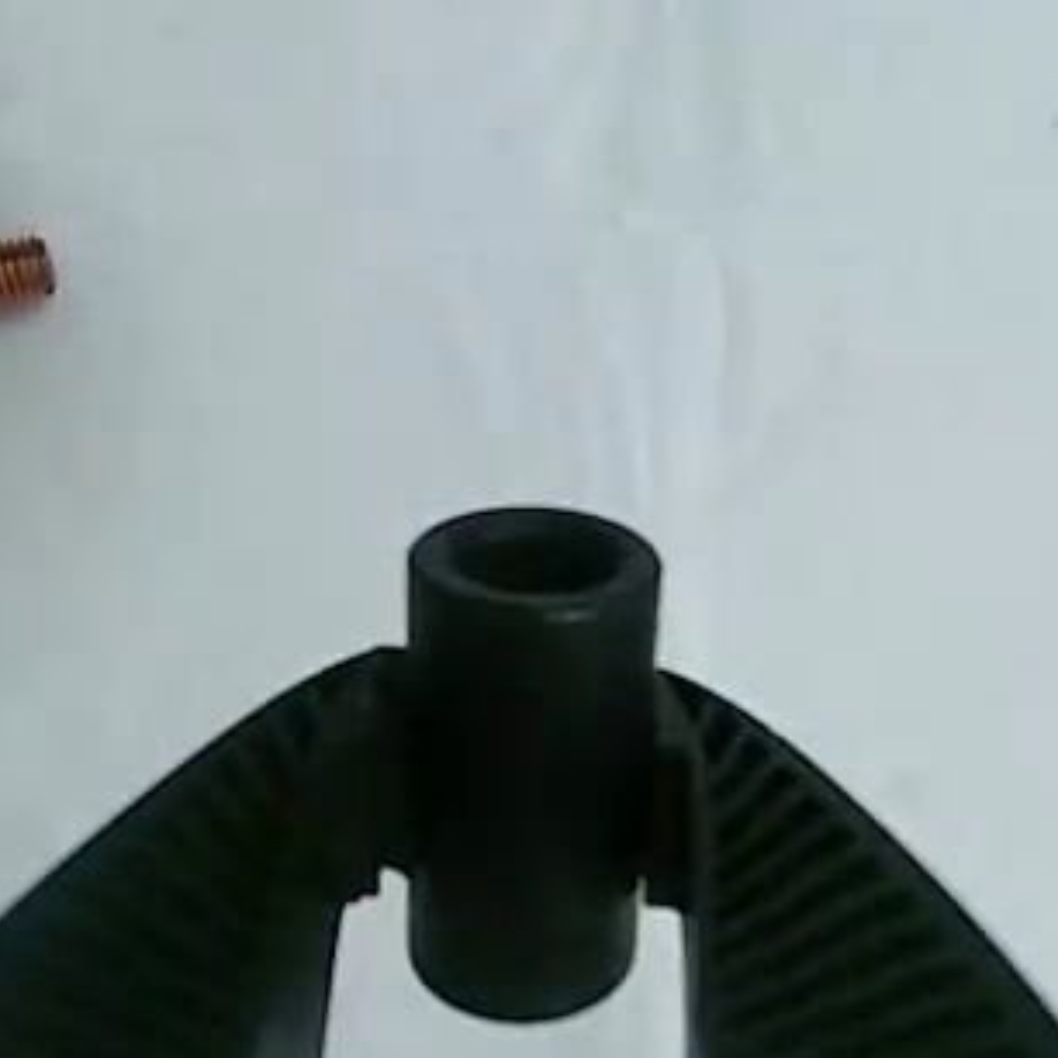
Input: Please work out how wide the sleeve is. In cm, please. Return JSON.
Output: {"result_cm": 1.9}
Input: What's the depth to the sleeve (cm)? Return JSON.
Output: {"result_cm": 11.7}
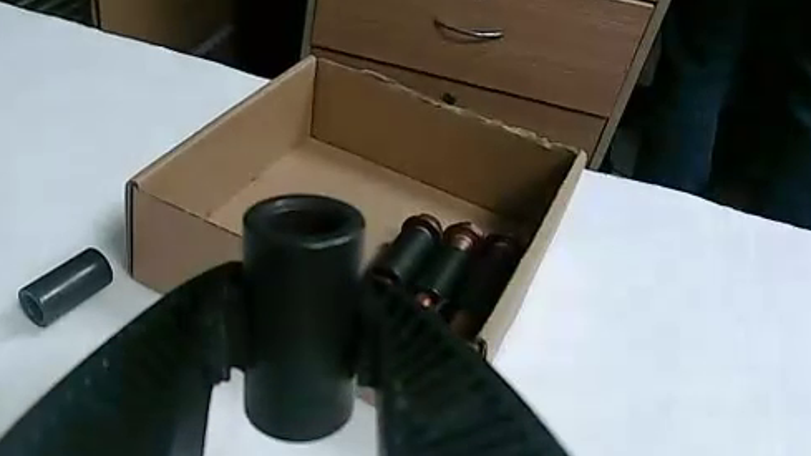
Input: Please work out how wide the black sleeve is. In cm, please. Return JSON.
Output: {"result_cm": 1.8}
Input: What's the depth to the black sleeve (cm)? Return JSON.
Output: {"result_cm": 11.8}
